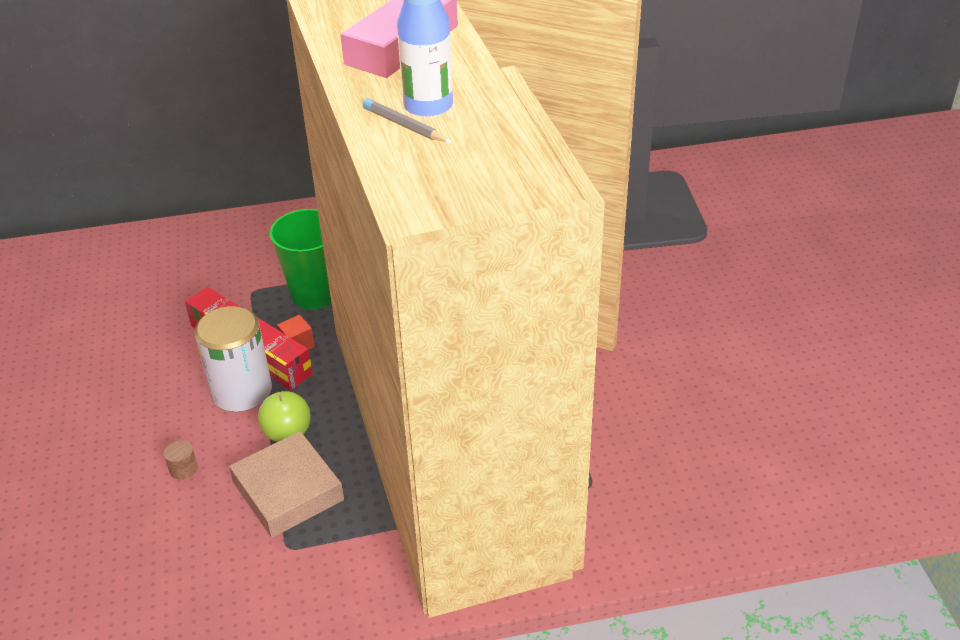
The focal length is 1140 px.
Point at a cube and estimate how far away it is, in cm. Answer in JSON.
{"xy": [298, 331], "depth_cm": 142.2}
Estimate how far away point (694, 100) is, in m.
1.524
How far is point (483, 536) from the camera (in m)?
1.084
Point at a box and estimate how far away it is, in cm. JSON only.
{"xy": [286, 483], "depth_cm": 124.1}
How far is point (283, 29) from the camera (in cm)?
161.4
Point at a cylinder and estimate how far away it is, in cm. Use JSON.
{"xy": [180, 459], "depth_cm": 127.1}
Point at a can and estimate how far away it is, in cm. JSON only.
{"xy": [233, 358], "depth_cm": 130.3}
